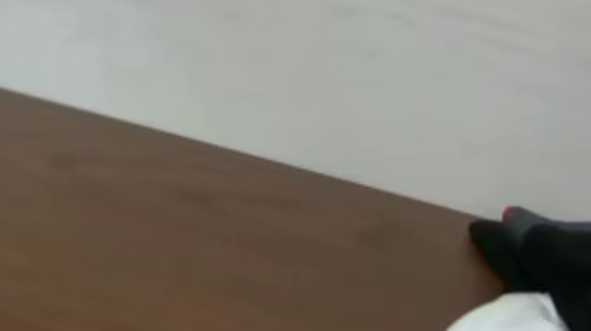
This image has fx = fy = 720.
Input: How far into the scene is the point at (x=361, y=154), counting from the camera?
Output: Around 603 mm
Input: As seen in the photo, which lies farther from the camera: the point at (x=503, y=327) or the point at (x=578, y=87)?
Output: The point at (x=578, y=87)
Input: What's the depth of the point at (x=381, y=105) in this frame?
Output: Around 585 mm
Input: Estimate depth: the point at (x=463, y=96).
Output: Around 570 mm
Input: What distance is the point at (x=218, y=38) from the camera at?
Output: Around 588 mm
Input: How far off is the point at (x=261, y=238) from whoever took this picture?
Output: Around 498 mm
